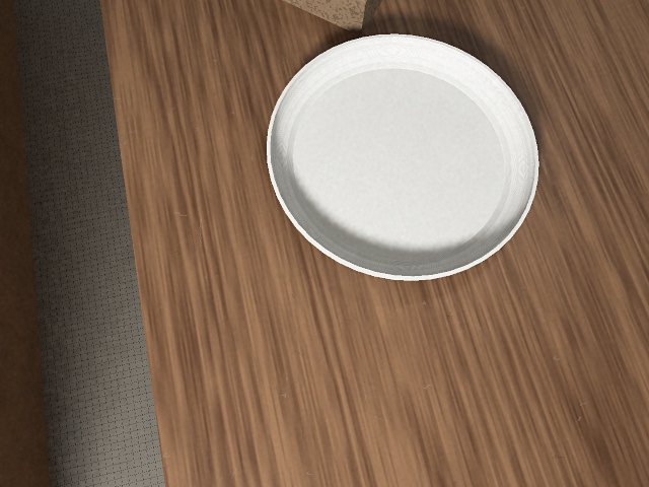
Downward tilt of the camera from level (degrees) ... 72
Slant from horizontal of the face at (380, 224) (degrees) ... 0
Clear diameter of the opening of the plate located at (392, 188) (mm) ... 197
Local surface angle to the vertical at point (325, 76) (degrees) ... 55
